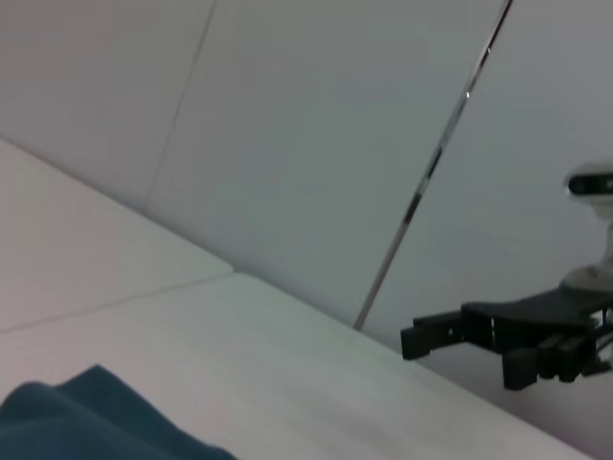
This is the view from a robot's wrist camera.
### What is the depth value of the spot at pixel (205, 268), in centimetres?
Approximately 79.4 centimetres

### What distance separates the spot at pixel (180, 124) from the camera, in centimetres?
Approximately 87.5 centimetres

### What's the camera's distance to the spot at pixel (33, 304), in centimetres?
Approximately 52.8 centimetres

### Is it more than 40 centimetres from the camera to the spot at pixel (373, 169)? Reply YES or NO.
YES

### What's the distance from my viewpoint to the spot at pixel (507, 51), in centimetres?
Approximately 71.1 centimetres

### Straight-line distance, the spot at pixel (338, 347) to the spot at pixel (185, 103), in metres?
Approximately 0.427 metres

